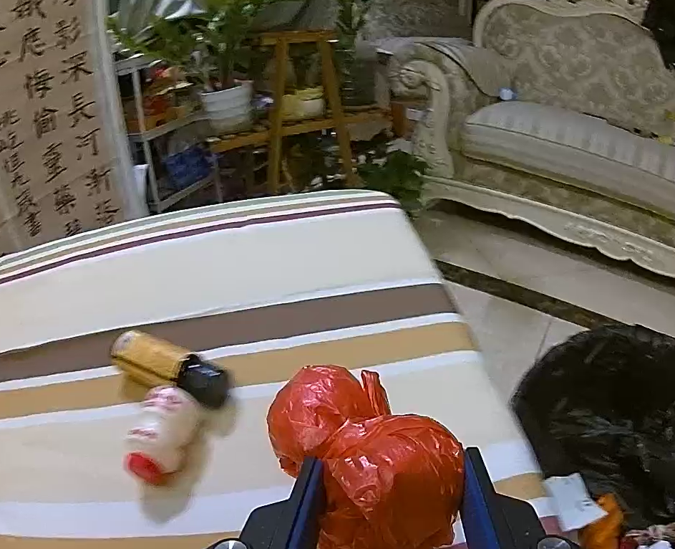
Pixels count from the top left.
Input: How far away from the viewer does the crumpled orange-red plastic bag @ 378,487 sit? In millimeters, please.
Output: 97 mm
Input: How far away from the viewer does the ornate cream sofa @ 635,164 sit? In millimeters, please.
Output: 1158 mm
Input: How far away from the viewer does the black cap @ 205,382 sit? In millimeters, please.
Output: 189 mm
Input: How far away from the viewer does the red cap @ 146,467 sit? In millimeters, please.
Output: 153 mm
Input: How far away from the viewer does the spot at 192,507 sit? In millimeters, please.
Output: 152 mm
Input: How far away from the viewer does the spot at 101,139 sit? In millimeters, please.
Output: 938 mm
